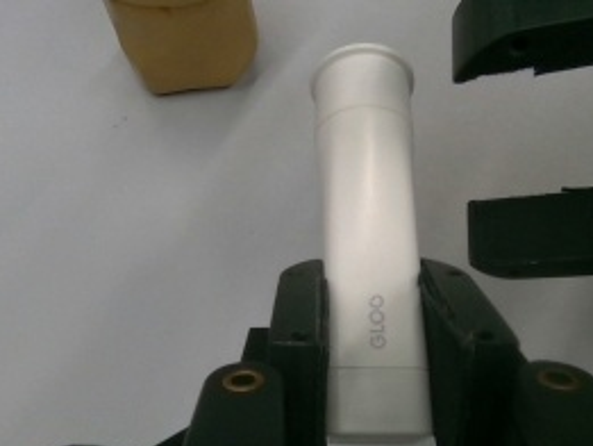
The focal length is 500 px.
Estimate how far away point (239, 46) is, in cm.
23.5
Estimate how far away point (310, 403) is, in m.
0.07
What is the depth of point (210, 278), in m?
0.22
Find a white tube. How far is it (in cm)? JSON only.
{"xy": [380, 413], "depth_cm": 7.9}
